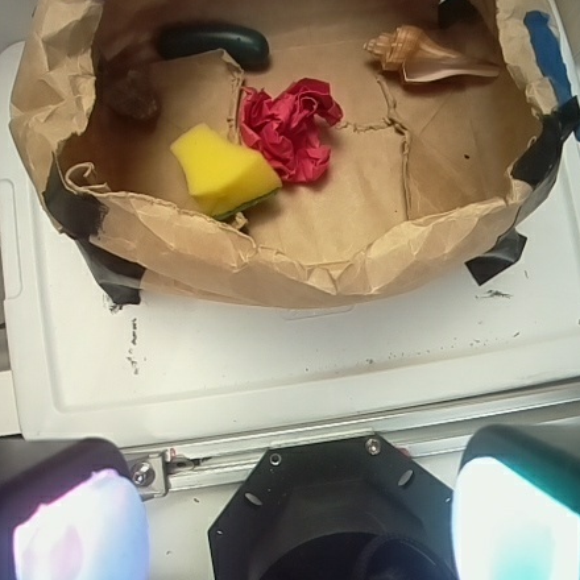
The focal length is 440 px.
Tell me: the white tray at (317, 360) or the bag at (278, 260), which is nearer the camera? the bag
What's the grasp width for the sponge at (226, 169) (centimeters)? A rough figure will do. 4 centimeters
What's the depth of the shell at (425, 58) in this frame (centimeters)? A rough figure will do. 27 centimeters
I want to know how far the metal rail at (435, 431) is from the camera. Use centimeters. A rough figure will do. 28 centimeters
Determine the distance from the bag at (278, 260) to the white tray at (317, 360). Use centimeters. A rough figure will do. 14 centimeters
Could you tell me how long the sponge at (226, 169) is in the real world (centimeters)? A rough figure will do. 6 centimeters
